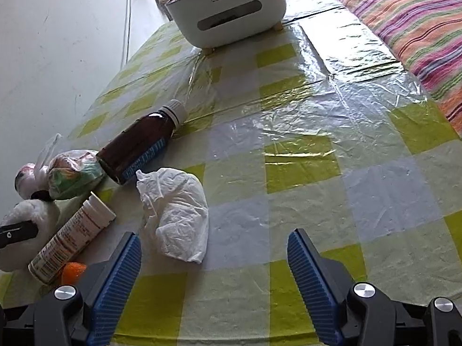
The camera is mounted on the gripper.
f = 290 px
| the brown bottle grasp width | 4.2 cm |
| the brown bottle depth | 29.4 cm |
